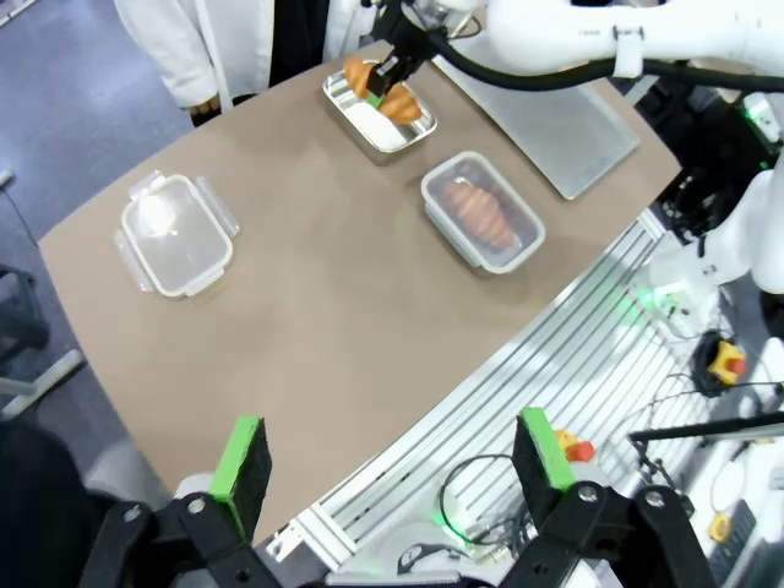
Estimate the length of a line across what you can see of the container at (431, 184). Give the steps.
True size ~ 19.7 cm
Edges: (437, 166), (522, 262)
Size in pixels = sqrt((522 - 437)**2 + (262 - 166)**2) = 128 px
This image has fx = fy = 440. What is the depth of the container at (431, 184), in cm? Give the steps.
Distance from the camera = focal length * true size / size in pixels = 440 * 19.7 / 128 = 67.7 cm
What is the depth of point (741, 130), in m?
1.382
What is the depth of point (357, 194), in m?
0.691
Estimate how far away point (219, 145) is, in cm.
67.4
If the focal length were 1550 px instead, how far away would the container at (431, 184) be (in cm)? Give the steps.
Distance from the camera = focal length * true size / size in pixels = 1550 * 19.7 / 128 = 238.6 cm
